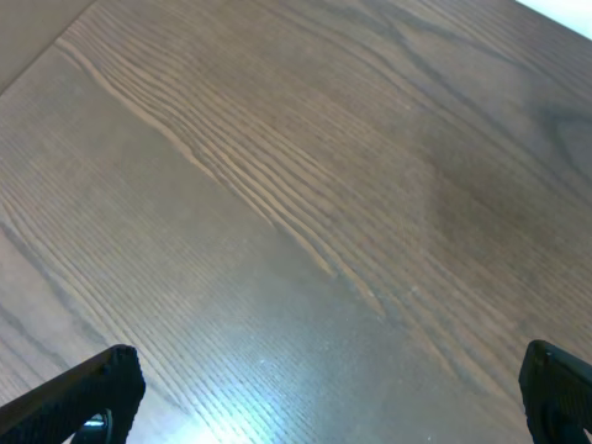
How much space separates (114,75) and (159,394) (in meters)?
0.363

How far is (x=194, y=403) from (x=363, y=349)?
0.540 ft

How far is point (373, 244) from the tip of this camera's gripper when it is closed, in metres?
0.294

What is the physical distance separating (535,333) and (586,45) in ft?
0.974

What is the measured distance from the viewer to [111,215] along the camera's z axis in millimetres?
442

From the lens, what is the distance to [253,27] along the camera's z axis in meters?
0.469

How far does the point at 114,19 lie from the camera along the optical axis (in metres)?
0.512

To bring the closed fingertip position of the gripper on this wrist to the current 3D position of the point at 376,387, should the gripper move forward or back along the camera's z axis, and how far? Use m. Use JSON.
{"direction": "forward", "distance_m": 0.254}

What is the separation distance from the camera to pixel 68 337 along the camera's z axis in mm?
416

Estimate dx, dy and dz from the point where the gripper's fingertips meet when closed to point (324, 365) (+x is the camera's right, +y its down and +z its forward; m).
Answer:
(0.021, 0.096, 0.267)

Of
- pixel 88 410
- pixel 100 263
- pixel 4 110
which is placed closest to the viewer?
pixel 88 410

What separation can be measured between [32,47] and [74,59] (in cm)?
6.7

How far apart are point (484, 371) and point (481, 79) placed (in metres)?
0.286

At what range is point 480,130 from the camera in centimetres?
38.7

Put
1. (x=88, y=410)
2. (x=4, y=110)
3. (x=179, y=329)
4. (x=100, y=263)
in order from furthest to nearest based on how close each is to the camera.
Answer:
(x=4, y=110), (x=100, y=263), (x=179, y=329), (x=88, y=410)

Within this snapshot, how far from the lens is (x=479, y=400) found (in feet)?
1.083

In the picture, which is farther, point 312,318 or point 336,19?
point 336,19

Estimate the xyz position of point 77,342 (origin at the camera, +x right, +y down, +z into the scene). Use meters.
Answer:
(-0.219, 0.121, 0.413)

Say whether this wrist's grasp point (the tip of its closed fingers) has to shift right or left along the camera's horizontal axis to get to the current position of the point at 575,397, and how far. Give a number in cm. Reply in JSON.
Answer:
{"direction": "right", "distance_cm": 4.7}

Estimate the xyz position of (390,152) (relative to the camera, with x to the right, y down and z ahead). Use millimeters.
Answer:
(96, -70, 400)

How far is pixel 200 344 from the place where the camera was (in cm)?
38.9

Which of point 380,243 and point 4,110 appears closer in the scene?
point 380,243

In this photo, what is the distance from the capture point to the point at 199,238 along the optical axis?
1.364 feet

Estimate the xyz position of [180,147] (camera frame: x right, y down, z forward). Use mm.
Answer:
(-125, -82, 447)

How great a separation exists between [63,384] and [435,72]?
16.91 inches

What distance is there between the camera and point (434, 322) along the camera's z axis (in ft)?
1.157

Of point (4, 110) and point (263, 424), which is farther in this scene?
point (4, 110)
